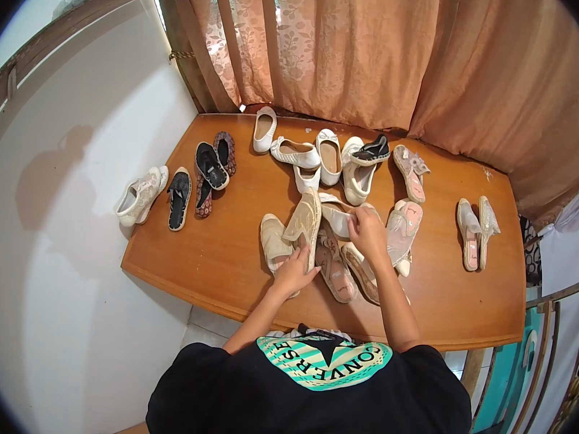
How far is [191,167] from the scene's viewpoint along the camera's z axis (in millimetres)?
783

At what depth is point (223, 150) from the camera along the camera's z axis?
0.766m

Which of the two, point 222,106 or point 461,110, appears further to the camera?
point 222,106

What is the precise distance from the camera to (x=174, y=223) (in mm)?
670

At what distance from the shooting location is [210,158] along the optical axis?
2.256 feet

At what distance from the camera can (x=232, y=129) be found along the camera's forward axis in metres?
0.876

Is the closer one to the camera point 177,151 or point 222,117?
point 177,151

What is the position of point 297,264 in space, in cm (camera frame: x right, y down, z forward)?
(1.7, 10.2, 47.6)

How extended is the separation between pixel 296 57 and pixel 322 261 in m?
0.624

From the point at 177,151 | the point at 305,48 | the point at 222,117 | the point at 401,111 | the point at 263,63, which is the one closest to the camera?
the point at 305,48

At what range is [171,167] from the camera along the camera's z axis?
0.792m

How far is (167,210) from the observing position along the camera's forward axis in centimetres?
71.4

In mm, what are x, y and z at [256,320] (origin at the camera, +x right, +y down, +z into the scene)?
(-65, 201, 396)

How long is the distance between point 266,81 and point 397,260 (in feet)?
2.604

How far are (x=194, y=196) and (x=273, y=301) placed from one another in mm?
489

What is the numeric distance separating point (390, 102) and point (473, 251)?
1.841ft

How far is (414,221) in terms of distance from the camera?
1.767 feet

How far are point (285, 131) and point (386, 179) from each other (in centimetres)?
41.9

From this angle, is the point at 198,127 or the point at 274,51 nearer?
the point at 274,51

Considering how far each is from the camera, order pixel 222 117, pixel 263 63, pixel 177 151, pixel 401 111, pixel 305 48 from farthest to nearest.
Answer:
pixel 222 117, pixel 177 151, pixel 263 63, pixel 401 111, pixel 305 48

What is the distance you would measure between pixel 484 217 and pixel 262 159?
812mm

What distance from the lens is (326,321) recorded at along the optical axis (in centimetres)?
52.3

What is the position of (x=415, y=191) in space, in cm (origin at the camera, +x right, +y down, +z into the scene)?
(37.0, -7.4, 57.9)
